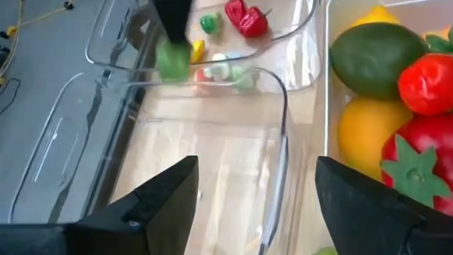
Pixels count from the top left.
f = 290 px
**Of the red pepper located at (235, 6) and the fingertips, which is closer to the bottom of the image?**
The fingertips

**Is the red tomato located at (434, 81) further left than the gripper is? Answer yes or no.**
No

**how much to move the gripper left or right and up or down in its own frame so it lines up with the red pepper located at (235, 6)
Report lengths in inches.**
left 0.4, then up 2.6

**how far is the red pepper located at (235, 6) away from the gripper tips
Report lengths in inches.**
11.5

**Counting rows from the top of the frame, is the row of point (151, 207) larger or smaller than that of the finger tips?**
Larger

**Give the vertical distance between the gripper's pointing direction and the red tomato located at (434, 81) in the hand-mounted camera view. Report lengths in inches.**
up 0.9

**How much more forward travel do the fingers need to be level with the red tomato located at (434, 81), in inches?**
2.1

